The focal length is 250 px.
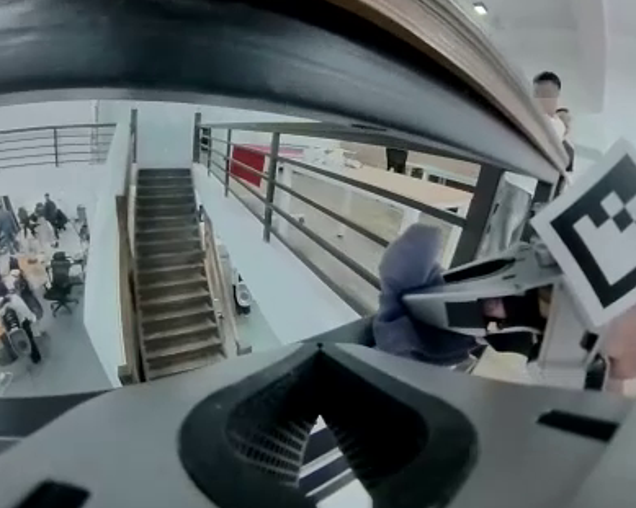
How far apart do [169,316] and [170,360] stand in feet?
2.331

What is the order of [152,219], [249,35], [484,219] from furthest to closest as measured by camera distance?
[152,219] > [484,219] > [249,35]

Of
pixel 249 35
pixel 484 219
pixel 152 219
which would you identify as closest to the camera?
pixel 249 35

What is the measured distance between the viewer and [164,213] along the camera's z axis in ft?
14.552

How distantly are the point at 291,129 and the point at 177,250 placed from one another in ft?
12.525

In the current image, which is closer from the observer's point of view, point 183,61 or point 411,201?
point 183,61

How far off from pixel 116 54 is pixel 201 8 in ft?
0.223

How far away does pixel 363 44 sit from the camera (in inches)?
4.50

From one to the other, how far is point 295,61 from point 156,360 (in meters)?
4.335

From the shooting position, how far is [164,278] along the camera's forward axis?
12.840ft

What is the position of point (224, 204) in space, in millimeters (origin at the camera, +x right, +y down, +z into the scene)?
(-1147, -586, 2879)

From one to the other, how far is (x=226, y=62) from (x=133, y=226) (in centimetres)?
519.4

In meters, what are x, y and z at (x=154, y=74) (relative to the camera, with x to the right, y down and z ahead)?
(-0.105, -0.110, 0.114)

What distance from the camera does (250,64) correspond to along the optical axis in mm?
115

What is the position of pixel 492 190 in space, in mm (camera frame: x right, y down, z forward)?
(468, -159, 563)

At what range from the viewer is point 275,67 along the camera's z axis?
0.382 ft

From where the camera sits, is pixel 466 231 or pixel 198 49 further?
pixel 466 231

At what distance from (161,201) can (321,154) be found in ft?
13.735

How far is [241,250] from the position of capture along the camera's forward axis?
231.8 cm

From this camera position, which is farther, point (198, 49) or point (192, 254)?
point (192, 254)

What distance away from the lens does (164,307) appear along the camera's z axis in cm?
369.3

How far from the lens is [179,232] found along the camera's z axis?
4410mm

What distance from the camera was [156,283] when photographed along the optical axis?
3799mm
